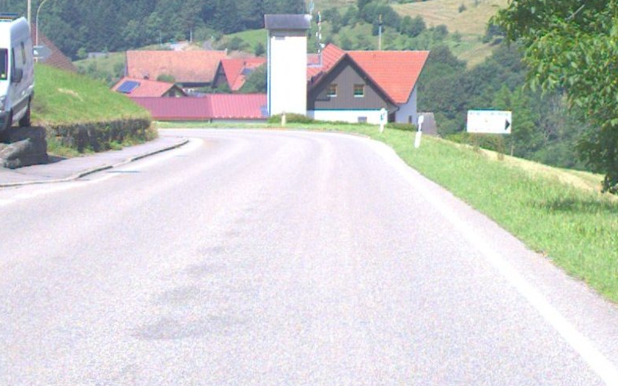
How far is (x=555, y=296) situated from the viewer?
20771 millimetres

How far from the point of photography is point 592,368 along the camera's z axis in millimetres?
15265

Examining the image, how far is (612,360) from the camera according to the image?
15788 mm

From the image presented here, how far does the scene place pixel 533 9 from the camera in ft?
109

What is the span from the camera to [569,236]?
92.8 ft

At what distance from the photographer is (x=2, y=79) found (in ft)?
200
